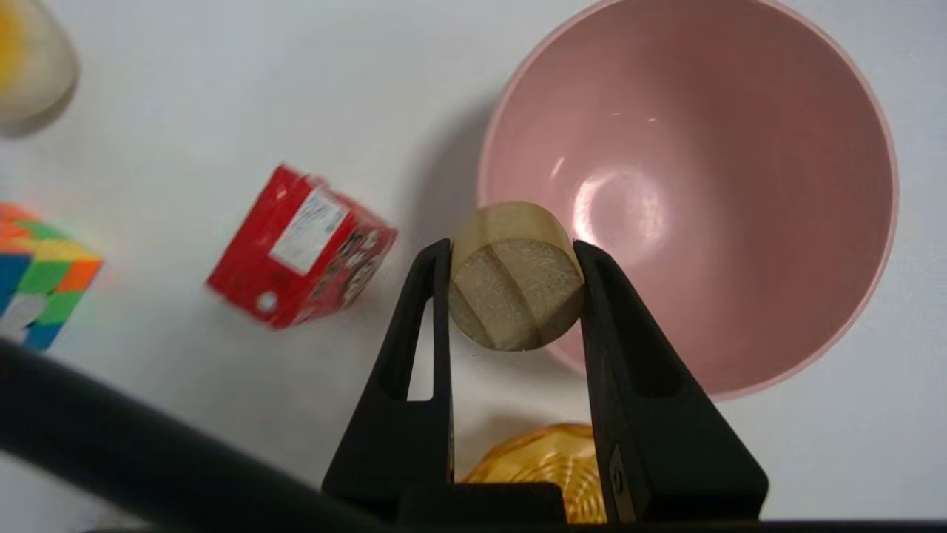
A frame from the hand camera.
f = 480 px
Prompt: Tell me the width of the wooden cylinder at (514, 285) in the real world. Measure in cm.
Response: 3.1 centimeters

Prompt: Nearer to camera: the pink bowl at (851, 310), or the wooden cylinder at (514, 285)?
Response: the wooden cylinder

